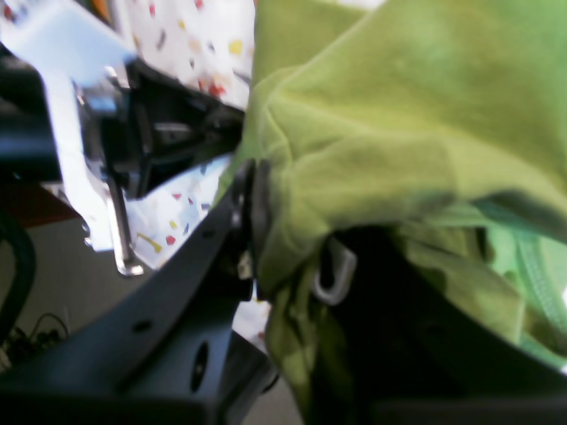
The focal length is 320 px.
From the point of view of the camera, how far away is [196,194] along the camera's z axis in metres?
0.26

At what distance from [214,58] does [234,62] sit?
0.02 meters

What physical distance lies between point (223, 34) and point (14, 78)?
0.13 metres

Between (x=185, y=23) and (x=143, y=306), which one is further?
(x=185, y=23)

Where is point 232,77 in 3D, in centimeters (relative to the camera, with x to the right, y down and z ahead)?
(-3.6, -9.5, 22.8)

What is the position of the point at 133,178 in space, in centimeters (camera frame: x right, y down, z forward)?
(-7.9, -1.8, 17.2)

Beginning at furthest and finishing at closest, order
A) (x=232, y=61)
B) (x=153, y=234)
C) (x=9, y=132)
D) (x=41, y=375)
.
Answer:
(x=153, y=234), (x=232, y=61), (x=9, y=132), (x=41, y=375)

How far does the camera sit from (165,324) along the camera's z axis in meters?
0.06

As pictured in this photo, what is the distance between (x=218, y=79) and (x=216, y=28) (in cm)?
3.3

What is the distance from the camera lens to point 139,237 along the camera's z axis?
11.66 inches

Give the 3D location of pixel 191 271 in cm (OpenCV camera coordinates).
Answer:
(-2.0, 1.3, 7.1)

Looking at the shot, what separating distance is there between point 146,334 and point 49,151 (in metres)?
0.14

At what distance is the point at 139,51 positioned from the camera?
0.833 ft

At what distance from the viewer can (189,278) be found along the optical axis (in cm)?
6.8

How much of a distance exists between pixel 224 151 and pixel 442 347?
0.19 meters

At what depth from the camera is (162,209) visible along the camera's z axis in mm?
280

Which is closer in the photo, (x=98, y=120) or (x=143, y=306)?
(x=143, y=306)

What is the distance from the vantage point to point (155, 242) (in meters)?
0.29

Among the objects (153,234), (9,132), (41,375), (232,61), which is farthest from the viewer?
(153,234)

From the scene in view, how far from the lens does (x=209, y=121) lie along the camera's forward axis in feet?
0.65

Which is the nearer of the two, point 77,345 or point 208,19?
point 77,345

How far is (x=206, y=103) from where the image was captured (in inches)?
7.64

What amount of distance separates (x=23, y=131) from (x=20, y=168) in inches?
0.80
